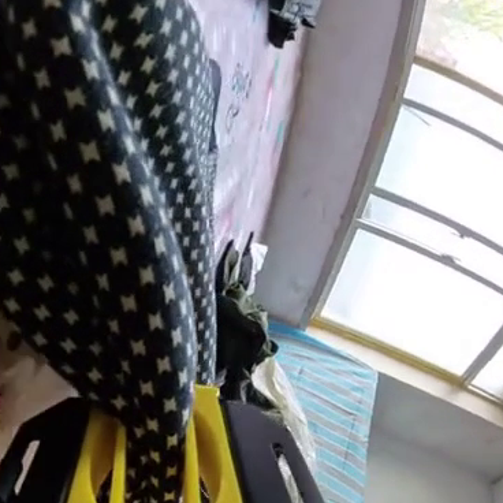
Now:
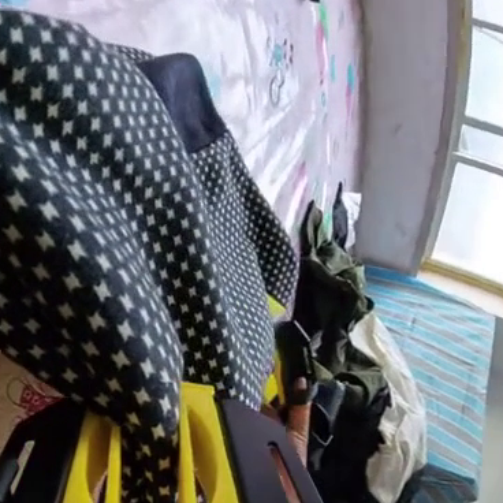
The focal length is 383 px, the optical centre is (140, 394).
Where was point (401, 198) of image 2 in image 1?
[300, 256]
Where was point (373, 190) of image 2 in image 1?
[274, 246]
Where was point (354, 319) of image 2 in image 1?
[257, 361]
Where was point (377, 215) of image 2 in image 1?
[274, 270]
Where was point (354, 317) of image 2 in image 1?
[257, 359]
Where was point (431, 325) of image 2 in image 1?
[316, 377]
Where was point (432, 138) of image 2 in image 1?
[341, 203]
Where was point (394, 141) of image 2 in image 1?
[303, 202]
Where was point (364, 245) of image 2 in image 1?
[259, 296]
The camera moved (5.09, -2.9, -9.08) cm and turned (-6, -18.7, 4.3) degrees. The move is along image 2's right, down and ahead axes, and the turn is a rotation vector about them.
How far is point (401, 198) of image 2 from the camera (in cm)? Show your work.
Same point in image 1: (300, 256)
Lens distortion: too large to triangulate
Depth ≈ 182.7 cm
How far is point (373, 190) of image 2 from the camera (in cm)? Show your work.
Same point in image 1: (274, 246)
Lens distortion: too large to triangulate
Depth ≈ 188.7 cm
